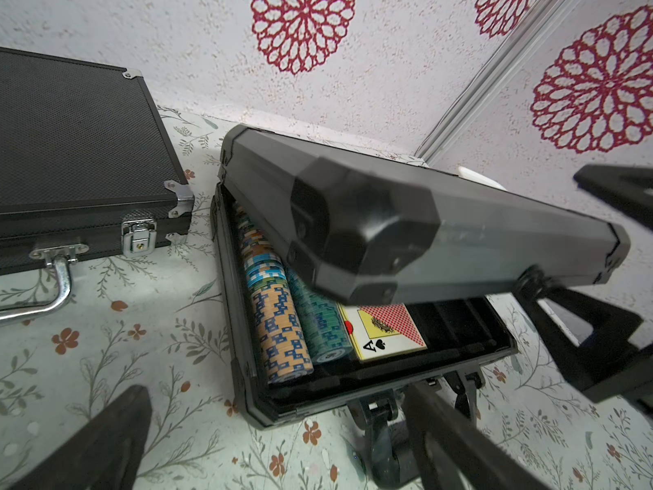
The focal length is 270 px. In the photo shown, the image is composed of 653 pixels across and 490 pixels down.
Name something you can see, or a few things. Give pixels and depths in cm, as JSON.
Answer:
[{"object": "slim black case", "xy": [30, 136], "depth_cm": 17.7}]

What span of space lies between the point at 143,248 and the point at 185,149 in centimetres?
17.7

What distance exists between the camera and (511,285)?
19.3 cm

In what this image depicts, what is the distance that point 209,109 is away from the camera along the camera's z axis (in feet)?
1.414

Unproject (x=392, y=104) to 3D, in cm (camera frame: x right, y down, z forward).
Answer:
(13.3, -28.0, 60.9)

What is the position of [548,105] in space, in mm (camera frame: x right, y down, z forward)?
(438, -263, 627)

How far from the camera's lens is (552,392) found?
40.1 centimetres

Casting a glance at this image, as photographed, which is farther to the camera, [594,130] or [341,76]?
[594,130]

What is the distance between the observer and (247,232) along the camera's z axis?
0.821 ft

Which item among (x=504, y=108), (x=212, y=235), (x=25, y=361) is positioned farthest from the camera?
(x=504, y=108)

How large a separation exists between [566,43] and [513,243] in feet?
2.201

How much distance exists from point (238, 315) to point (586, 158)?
69.0cm

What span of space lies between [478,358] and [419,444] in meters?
0.240

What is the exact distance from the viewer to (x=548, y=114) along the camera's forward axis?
62.9 cm

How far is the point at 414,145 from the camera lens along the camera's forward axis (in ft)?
2.423

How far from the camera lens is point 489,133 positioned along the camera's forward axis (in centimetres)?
71.4

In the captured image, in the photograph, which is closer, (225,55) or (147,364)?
(147,364)

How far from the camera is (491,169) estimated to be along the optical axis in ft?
2.335
